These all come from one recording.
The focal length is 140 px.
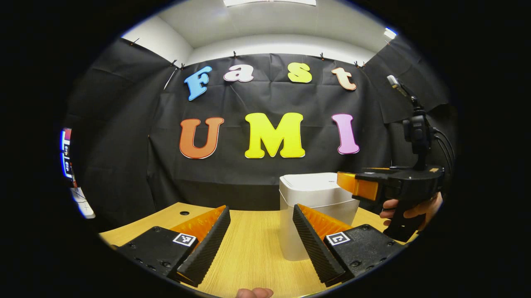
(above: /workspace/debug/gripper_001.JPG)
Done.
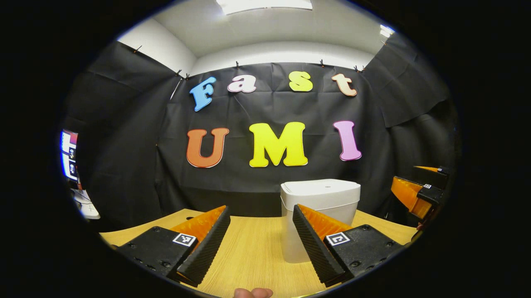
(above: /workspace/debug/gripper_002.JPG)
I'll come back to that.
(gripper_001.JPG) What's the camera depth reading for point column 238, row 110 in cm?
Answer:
70.0 centimetres
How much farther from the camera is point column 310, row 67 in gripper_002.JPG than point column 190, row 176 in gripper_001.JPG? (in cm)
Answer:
17.7 centimetres
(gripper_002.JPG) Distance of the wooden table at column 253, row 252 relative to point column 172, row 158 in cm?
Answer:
74.3 centimetres
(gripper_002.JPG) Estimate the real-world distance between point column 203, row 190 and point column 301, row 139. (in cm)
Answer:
64.6 centimetres
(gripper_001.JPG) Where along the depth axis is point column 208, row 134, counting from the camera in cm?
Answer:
67.6 centimetres
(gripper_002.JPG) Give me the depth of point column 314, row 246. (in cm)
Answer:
6.7 centimetres
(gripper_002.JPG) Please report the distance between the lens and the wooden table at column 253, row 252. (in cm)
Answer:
31.2 centimetres
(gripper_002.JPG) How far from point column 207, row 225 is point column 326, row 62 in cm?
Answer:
140.7 centimetres
